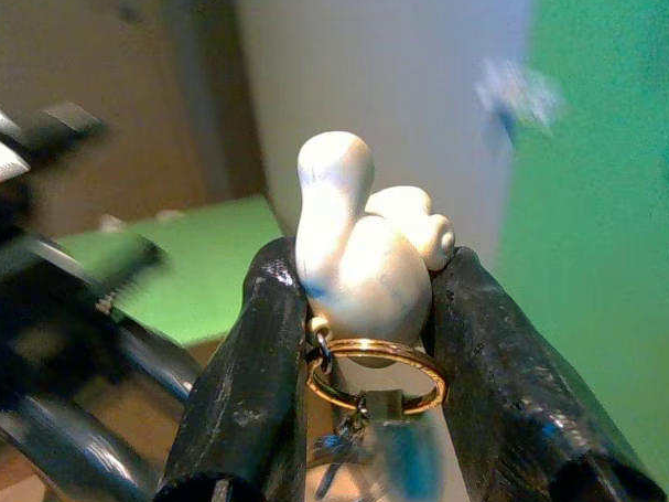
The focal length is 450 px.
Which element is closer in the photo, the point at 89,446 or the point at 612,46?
the point at 89,446

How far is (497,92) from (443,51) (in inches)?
2.83

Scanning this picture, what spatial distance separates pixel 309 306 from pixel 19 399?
0.344 ft

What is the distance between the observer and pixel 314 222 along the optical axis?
0.082 metres

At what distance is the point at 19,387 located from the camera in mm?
132

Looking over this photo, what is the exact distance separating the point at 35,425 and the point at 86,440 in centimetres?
1.8

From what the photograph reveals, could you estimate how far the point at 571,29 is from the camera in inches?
9.58

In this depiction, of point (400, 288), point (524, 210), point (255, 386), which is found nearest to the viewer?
point (255, 386)

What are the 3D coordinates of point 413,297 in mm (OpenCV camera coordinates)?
(15, 9, 83)

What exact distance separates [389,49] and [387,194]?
38.3 cm

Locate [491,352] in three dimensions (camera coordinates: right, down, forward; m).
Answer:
(0.023, 0.015, 0.066)

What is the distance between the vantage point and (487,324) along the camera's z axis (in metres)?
0.071

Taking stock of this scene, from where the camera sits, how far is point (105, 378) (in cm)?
15.1

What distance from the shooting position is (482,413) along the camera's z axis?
0.214 feet

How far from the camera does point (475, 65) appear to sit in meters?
0.326

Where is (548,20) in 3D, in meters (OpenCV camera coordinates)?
(0.124, -0.133, 0.255)

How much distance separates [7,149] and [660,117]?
0.270 meters

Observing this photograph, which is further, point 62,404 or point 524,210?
point 524,210

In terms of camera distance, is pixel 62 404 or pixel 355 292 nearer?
pixel 355 292

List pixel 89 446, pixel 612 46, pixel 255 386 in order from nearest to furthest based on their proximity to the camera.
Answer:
pixel 255 386, pixel 89 446, pixel 612 46

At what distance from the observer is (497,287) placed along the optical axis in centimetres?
8.1

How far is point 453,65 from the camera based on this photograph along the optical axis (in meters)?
0.349

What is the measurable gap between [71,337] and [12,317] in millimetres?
18
